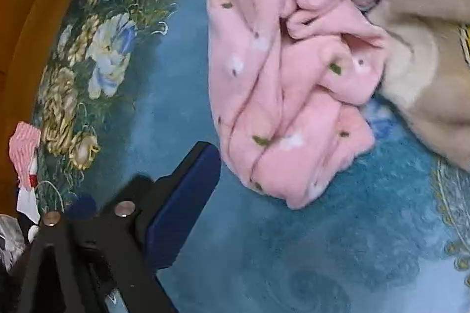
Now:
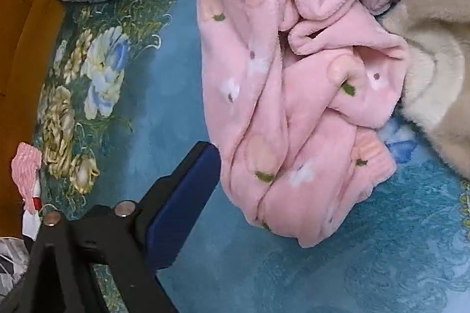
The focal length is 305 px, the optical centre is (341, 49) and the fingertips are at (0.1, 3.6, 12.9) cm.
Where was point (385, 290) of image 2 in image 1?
[363, 256]
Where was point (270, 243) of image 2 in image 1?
[259, 208]
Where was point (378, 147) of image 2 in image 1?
[360, 122]
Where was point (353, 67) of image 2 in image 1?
[340, 51]
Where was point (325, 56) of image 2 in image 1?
[317, 40]
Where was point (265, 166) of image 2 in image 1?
[261, 131]
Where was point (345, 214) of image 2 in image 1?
[328, 180]
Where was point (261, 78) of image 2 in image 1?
[263, 56]
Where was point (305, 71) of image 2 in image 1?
[299, 52]
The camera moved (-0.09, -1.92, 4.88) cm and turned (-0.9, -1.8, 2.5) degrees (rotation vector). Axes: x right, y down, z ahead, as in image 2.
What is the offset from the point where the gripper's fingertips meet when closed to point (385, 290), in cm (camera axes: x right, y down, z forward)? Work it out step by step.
Match in image 1: (363, 256)
Lens distortion: too large to triangulate
Depth by eye ≈ 23.5 cm
Right of the camera ≈ 4.5 cm
Down from the camera ≈ 24.6 cm
From the fingertips = (right, down, depth) - fingertips = (4.5, 24.6, 23.5) - (0.1, 3.6, 12.9) = (4.4, 21.0, 10.6) cm
Between the fingers? no
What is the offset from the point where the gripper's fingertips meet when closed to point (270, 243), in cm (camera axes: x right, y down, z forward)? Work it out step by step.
Match in image 1: (259, 208)
Lens distortion: too large to triangulate
Depth by eye ≈ 28.1 cm
Right of the camera ≈ -7.9 cm
Down from the camera ≈ 21.6 cm
From the fingertips = (right, down, depth) - fingertips = (-7.9, 21.6, 28.1) - (0.1, 3.6, 12.9) = (-8.0, 18.0, 15.2) cm
Between the fingers? no
